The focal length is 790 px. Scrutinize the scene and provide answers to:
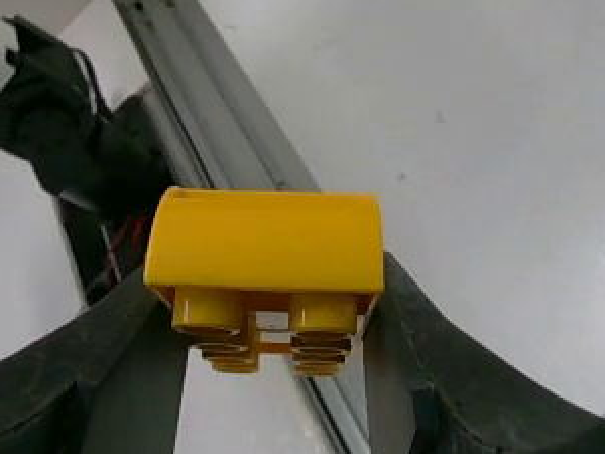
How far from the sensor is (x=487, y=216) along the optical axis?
40.7 centimetres

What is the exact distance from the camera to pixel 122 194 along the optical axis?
1.851 ft

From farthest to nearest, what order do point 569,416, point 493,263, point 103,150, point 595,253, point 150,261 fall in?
point 103,150 → point 493,263 → point 595,253 → point 150,261 → point 569,416

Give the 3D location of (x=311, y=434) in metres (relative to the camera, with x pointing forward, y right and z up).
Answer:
(0.412, 0.005, -0.105)

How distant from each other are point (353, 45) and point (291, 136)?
0.246 ft

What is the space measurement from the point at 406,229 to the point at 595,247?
0.107 m

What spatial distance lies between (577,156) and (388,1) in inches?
7.74

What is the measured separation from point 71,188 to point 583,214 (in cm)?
33.6

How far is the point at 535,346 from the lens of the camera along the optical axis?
36.3 centimetres

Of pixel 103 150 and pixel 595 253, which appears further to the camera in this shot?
pixel 103 150

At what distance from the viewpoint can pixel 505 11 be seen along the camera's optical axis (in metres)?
0.457

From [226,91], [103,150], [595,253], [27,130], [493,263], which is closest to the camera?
[595,253]

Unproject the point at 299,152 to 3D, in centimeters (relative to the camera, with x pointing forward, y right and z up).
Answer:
(51.8, -0.2, 4.9)

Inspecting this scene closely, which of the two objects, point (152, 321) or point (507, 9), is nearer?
point (152, 321)

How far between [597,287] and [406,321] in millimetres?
278

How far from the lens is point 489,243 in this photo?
40.0 centimetres

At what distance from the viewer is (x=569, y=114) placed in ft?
1.316

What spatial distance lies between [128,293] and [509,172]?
12.76 inches

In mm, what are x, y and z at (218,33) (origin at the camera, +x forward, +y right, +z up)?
(642, -69, 160)

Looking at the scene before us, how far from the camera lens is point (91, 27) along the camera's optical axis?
2.520ft

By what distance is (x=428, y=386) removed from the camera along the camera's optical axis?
84 mm

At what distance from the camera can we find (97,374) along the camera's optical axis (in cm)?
8.7

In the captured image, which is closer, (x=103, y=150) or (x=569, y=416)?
(x=569, y=416)
